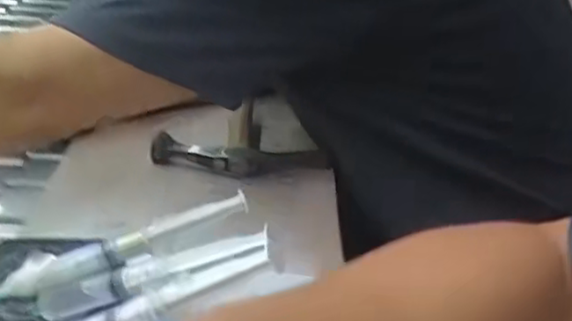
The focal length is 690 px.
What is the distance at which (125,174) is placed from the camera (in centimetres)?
64.7

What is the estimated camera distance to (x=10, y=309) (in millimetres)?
398

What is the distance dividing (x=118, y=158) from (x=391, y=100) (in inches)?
10.09

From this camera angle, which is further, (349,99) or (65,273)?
(349,99)

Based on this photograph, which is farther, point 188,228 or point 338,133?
point 338,133

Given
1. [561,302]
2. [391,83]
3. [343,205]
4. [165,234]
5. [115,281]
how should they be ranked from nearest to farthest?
[561,302] → [115,281] → [165,234] → [391,83] → [343,205]

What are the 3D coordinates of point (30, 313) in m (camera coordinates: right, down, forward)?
(-0.145, 0.087, 0.394)

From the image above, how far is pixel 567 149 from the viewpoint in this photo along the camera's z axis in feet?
2.15

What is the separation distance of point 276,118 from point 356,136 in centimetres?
15.3

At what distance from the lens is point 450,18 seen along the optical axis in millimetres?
550

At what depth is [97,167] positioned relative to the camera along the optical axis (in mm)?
647

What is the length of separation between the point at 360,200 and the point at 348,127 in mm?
80

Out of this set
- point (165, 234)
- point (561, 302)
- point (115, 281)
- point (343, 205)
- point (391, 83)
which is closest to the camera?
point (561, 302)

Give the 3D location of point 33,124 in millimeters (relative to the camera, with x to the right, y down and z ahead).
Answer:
(-181, -26, 497)

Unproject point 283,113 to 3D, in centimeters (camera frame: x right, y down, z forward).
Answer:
(-0.2, -5.1, 74.9)

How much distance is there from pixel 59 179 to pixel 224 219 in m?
0.28

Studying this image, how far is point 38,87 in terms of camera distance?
18.88 inches

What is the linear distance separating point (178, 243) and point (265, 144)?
0.40m

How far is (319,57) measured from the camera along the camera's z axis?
1.944 feet

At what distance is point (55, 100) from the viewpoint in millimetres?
492

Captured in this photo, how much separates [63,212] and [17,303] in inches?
10.23

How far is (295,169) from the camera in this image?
25.47 inches

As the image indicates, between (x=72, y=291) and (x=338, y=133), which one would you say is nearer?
(x=72, y=291)
